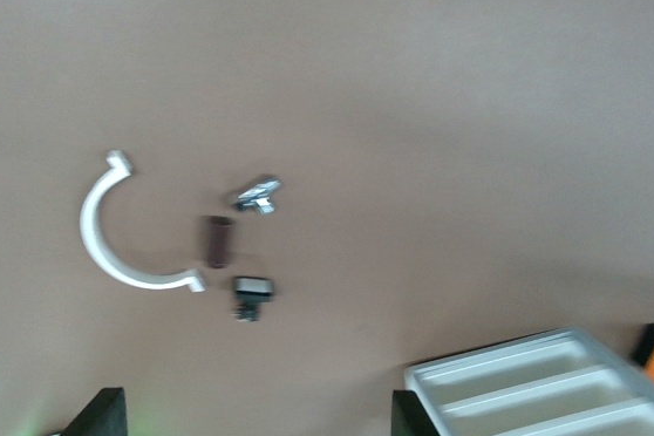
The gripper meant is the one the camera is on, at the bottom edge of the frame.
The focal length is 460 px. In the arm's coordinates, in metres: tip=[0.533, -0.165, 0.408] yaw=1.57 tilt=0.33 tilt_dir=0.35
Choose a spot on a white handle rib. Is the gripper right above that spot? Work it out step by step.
White handle rib: at (97, 247)
Spot straight below the gripper: (236, 162)
Error right in the picture ≈ -0.173 m
Error up in the picture ≈ -0.092 m
Picture right, in the arm's axes = (cos(yaw), sin(yaw)) = (cos(1.57), sin(1.57)) = (0.001, 1.000)
Picture up, in the arm's axes = (-sin(yaw), cos(yaw)) = (-1.000, 0.001)
Move = error right · picture right + error up · picture up = -0.173 · (0.001, 1.000) + (-0.092) · (-1.000, 0.001) = (0.092, -0.173) m
New position = tip + move = (0.533, -0.165) + (0.092, -0.173) = (0.625, -0.338) m
Length of the move = √(0.092² + (-0.173)²) = 0.196 m
Lined up (within 0.02 m)? 0.196 ≥ 0.02, so no
